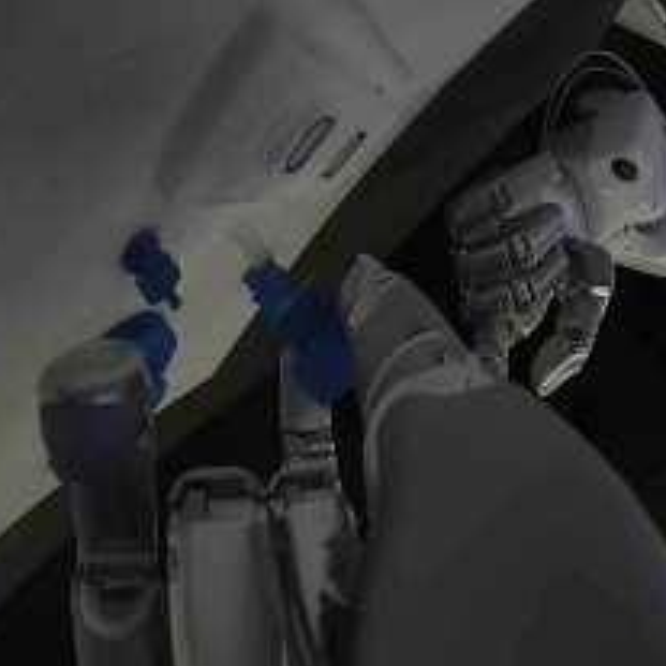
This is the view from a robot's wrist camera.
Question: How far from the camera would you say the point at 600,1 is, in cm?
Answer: ~30.6 cm

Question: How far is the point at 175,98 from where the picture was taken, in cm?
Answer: ~10.3 cm

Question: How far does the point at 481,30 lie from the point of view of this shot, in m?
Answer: ~0.196 m

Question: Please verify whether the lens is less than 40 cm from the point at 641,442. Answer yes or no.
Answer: No

